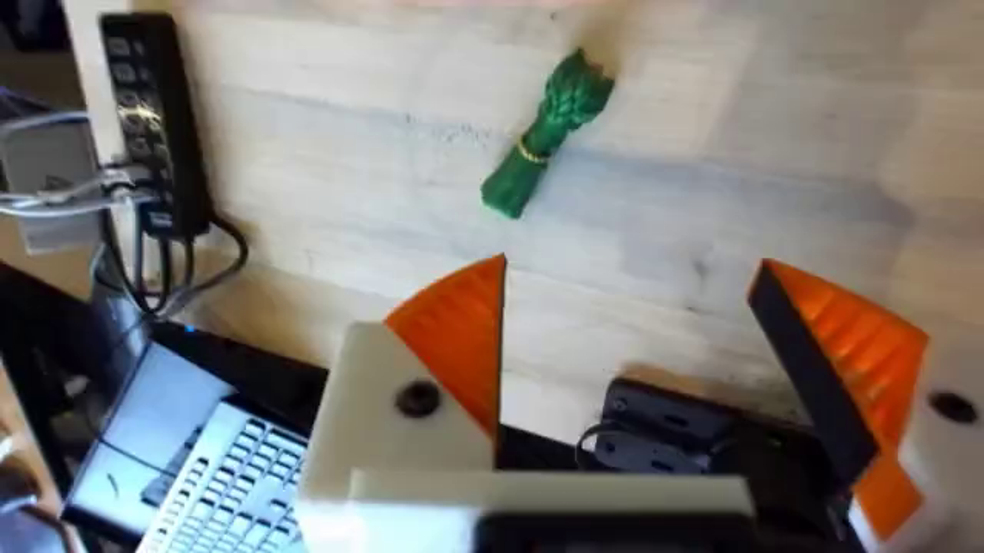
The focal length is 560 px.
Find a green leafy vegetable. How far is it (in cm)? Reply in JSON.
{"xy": [548, 131], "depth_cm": 30.3}
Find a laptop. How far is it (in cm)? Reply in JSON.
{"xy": [183, 460], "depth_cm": 53.1}
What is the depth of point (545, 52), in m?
0.315
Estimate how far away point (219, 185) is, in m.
0.447
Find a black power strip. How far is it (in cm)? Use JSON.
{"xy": [154, 125], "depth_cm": 41.8}
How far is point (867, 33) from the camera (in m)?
0.257
